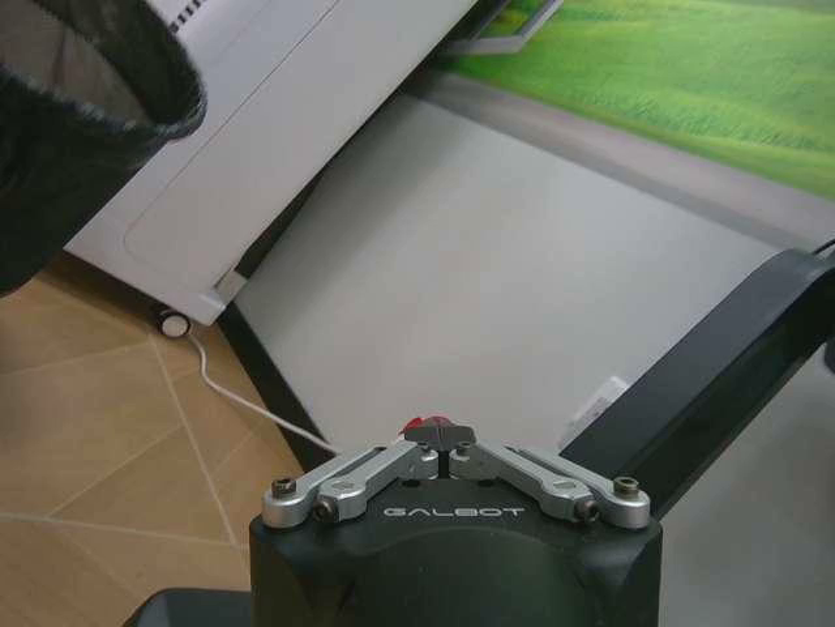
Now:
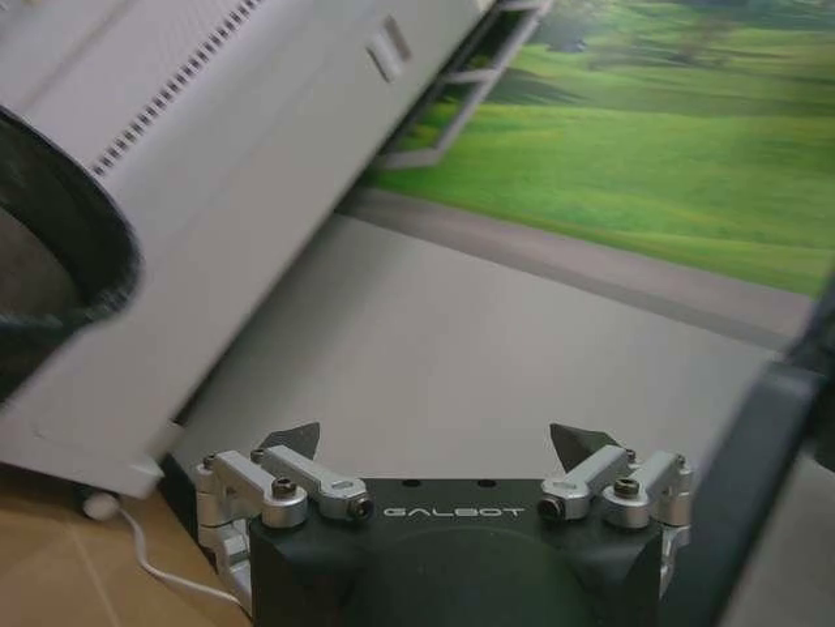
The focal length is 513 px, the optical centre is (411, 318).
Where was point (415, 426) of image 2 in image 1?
[453, 301]
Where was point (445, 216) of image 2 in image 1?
[517, 106]
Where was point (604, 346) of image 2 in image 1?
[648, 246]
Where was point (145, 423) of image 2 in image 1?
[215, 260]
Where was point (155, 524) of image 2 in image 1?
[218, 354]
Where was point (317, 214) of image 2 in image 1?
[388, 85]
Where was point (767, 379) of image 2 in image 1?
[776, 262]
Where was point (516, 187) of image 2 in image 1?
[595, 81]
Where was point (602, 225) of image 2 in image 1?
[675, 126]
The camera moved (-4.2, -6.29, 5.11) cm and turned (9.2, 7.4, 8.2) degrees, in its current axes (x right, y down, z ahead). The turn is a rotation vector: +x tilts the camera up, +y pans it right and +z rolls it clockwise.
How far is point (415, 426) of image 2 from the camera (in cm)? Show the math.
In image 1: (453, 301)
Lens distortion: small
Without the rotation = (453, 301) rotated by (-9.2, -7.4, -8.2) degrees = (390, 382)
Parallax in y = 382 - 426 = -44 px
Pixels from centre = 382 - 318 = 64 px
Depth = (focal length × move down - pixels from centre × move ahead) / parallax = (513 × (-6.29) - 64 × 5.11) / (-44) = (-3226.77 - 327.04) / (-44) = -3553.81 / (-44) = 80.8 cm
